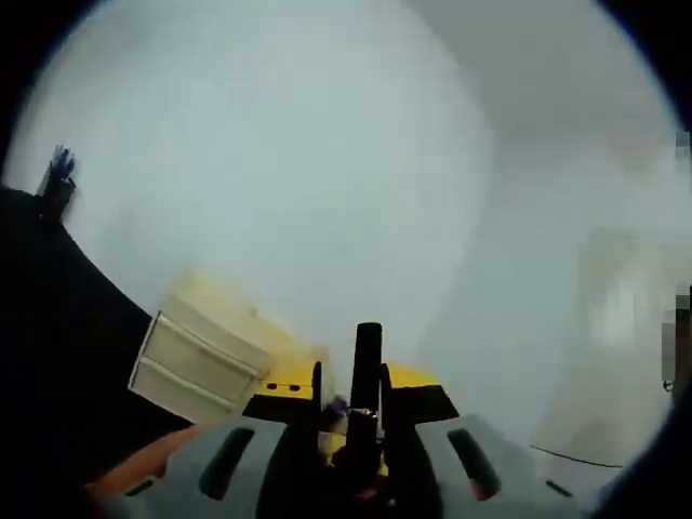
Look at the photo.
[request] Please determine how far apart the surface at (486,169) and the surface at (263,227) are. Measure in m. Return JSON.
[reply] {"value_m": 1.039}
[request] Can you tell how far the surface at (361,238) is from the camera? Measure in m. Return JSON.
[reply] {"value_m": 0.566}
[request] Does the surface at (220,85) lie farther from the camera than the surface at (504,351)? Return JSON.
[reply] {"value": false}
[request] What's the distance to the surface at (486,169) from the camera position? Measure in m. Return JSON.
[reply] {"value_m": 0.917}
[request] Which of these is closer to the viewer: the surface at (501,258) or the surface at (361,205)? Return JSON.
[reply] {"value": "surface at (361,205)"}
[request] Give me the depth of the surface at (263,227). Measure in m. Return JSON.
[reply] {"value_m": 0.435}
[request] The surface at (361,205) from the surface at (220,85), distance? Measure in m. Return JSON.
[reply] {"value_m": 0.460}
